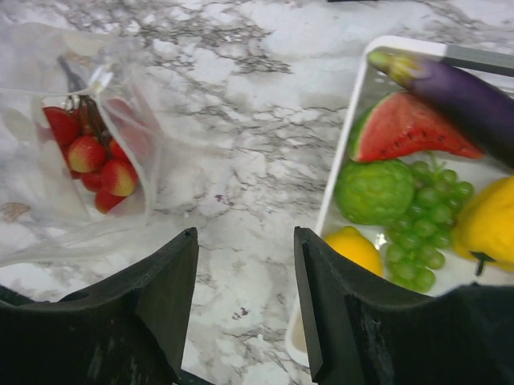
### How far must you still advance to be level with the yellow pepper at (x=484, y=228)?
Around 6.7cm.

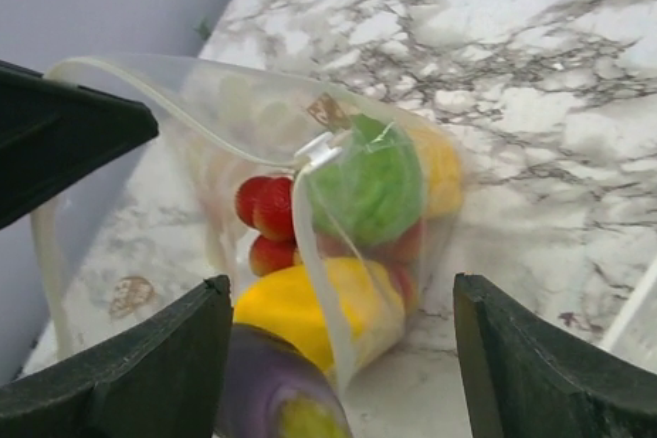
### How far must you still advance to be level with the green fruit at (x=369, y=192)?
Around 10.3cm.

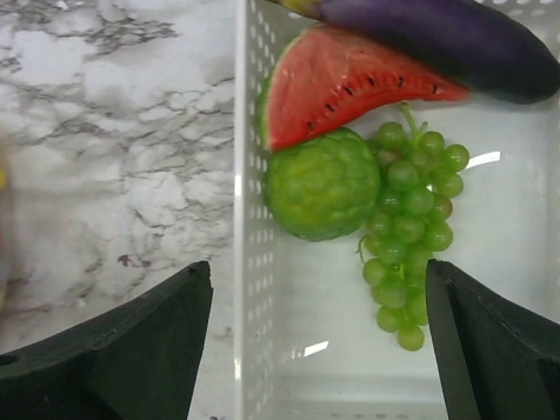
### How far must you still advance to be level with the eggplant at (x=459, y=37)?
Around 16.0cm.

